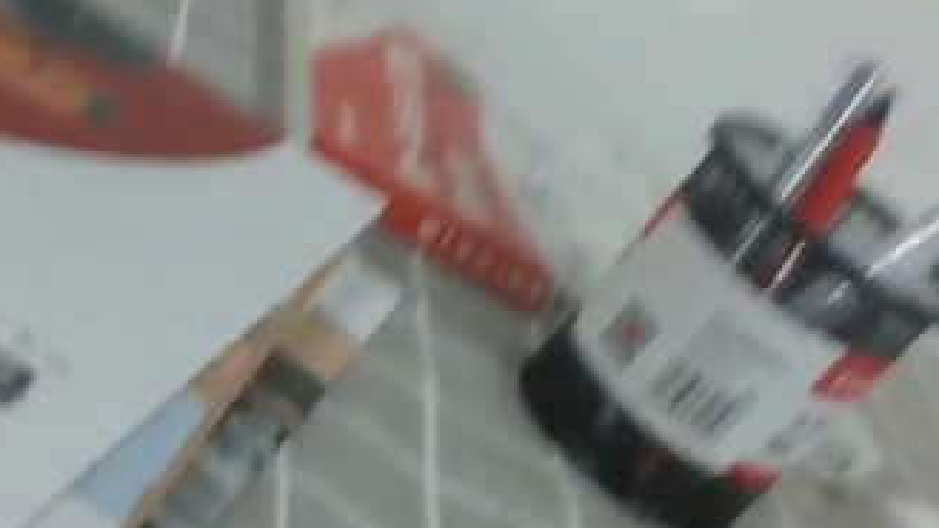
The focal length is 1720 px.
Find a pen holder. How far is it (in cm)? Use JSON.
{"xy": [694, 378], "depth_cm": 50.1}
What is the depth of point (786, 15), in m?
0.763
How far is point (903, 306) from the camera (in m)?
0.481
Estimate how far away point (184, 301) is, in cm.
42.5
